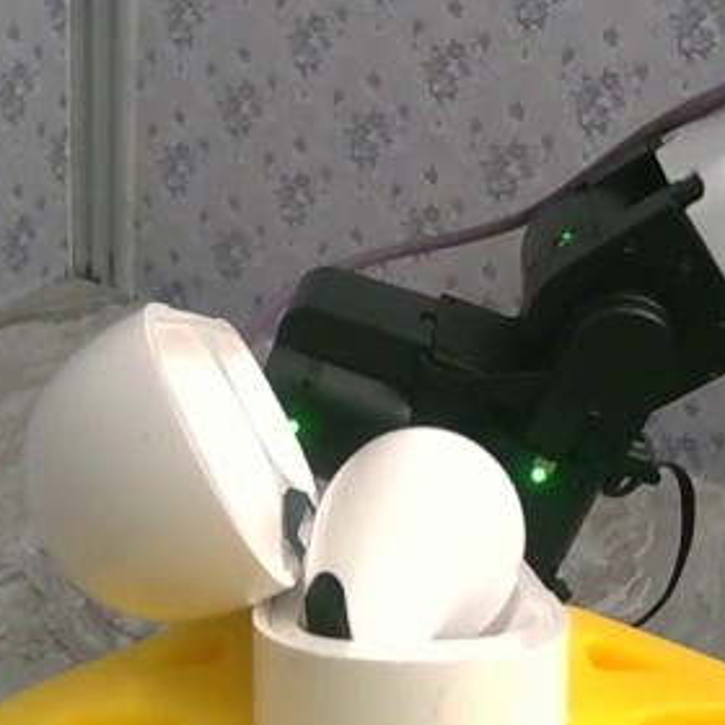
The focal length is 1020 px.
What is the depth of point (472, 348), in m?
0.30
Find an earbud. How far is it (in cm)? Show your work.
Position in the image: (418, 532)
Edges: (317, 517), (518, 567)
Size in the image = √((518 - 317)² + (567 - 517)²) = 207 px
Real size ≈ 1.4 cm
Distance = focal length × real size / size in the image = 1020 × 1.4 / 207 = 6.9 cm
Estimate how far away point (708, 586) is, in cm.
59.8
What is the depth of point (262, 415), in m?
0.08
